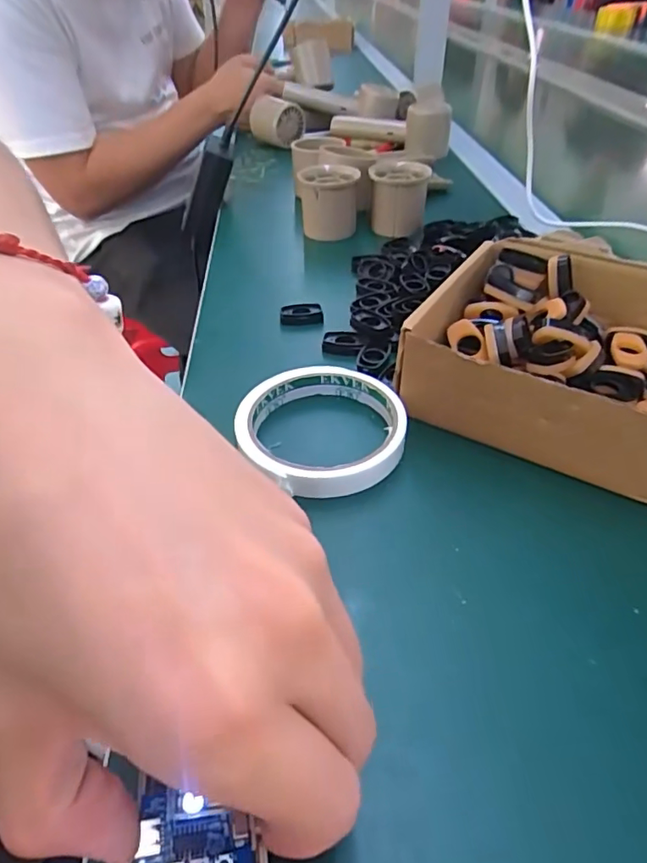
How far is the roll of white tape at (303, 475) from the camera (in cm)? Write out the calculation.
Edge pixels: (233, 430), (407, 430)
Real size ≈ 9.6 cm
Size in pixels = 407 - 233 = 174 px
Focal length ≈ 540 px
Distance = focal length * real size / size in pixels = 540 * 9.6 / 174 = 29.8 cm
